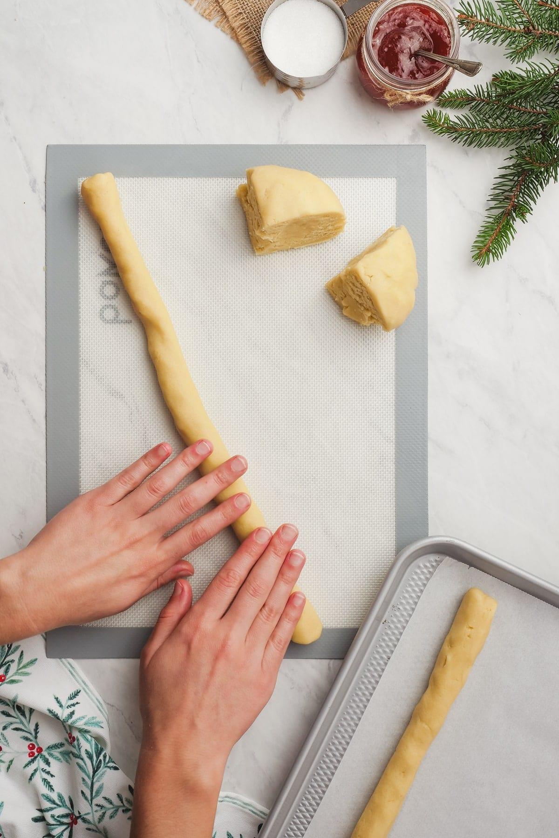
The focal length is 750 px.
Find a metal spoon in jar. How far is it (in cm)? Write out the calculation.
Pixel: (453, 62)
Edges: (415, 51), (479, 70)
Size in pixels = sqrt((479 - 415)^2 + (70 - 51)^2) = 67 px
Real size: about 4.8 cm
Distance from the camera = focal length * real size / size in pixels = 750 * 4.8 / 67 = 53.7 cm
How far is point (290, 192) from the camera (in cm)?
55.0
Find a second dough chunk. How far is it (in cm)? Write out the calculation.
Pixel: (288, 209)
Edges: (237, 195), (344, 223)
Size in pixels = sqrt((344 - 237)^2 + (223 - 195)^2) = 111 px
Real size: about 8.2 cm
Distance from the camera = focal length * real size / size in pixels = 750 * 8.2 / 111 = 55.4 cm
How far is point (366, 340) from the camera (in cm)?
60.2
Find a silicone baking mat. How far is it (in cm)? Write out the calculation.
Pixel: (244, 364)
Edges: (152, 150), (353, 632)
Size in pixels = sqrt((353 - 152)^2 + (632 - 150)^2) = 522 px
Real size: about 41.6 cm
Distance from the camera = focal length * real size / size in pixels = 750 * 41.6 / 522 = 59.8 cm
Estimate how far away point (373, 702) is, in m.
0.58
